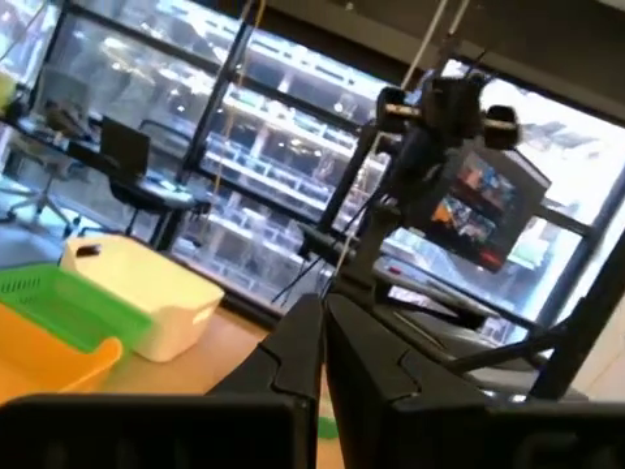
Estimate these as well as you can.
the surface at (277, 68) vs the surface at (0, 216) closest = surface at (0, 216)
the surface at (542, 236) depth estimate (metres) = 3.44
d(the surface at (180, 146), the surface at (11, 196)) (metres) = 1.36
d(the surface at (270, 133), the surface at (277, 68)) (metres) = 0.54
